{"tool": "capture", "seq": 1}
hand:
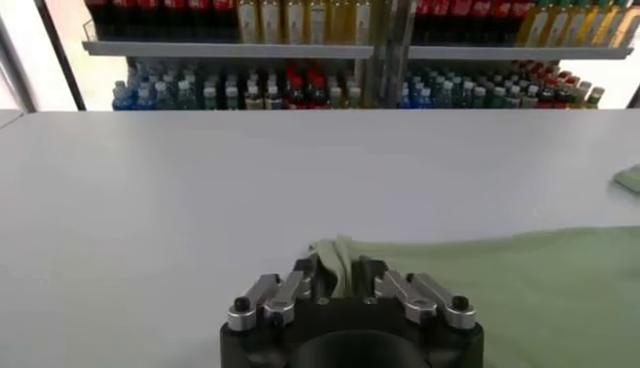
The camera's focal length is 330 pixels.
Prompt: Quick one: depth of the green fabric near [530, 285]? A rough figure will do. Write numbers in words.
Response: Two hundred twenty-seven millimetres.

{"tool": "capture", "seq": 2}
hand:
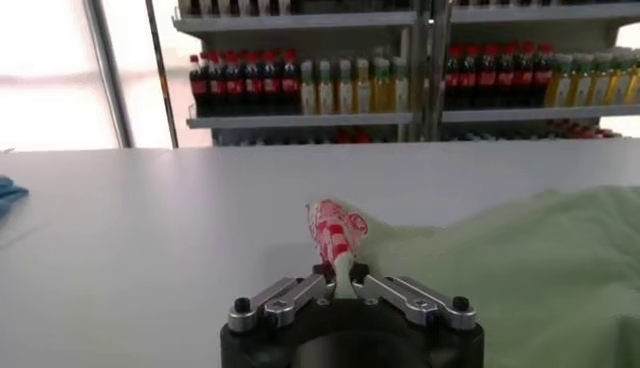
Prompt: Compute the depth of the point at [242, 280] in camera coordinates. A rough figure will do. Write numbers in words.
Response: Two hundred sixty-one millimetres.

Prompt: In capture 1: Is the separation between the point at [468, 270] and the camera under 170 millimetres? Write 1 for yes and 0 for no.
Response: 0

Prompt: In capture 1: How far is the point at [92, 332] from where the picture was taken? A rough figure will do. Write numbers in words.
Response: One hundred ninety-three millimetres.

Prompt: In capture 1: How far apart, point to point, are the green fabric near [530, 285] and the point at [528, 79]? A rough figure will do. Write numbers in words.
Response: One thousand four hundred six millimetres.

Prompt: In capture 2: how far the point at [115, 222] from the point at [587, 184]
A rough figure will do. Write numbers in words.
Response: Five hundred fifty-eight millimetres.

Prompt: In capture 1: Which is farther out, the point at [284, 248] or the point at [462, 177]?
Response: The point at [462, 177].

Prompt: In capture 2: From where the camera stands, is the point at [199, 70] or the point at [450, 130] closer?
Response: The point at [199, 70].

